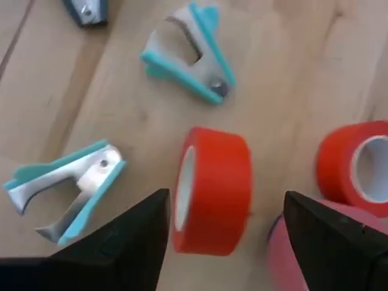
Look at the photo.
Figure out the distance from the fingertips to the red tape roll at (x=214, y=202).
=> Roughly 0.007 meters
